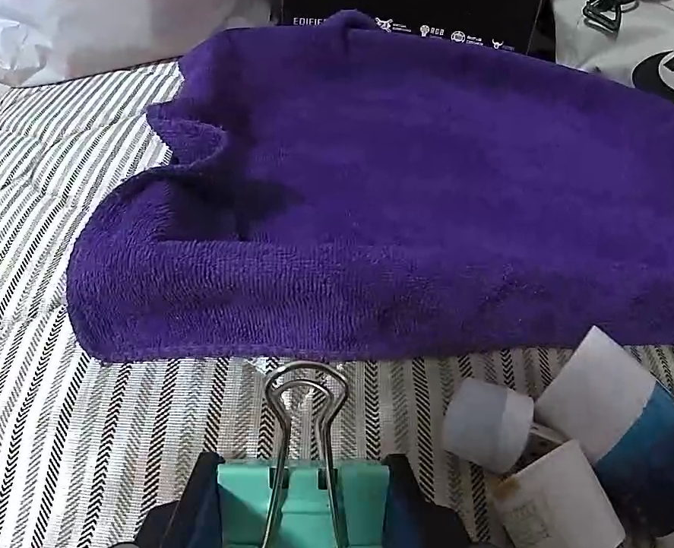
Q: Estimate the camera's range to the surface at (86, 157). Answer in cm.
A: It's about 21.8 cm away.
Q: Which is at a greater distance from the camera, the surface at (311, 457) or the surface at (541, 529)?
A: The surface at (311, 457) is deeper.
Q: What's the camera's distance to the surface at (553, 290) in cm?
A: Approximately 13.2 cm.
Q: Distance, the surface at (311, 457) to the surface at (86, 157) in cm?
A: About 19.6 cm.
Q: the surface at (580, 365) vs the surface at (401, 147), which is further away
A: The surface at (401, 147) is deeper.
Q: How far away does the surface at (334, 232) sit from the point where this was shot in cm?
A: Estimated at 17.8 cm.
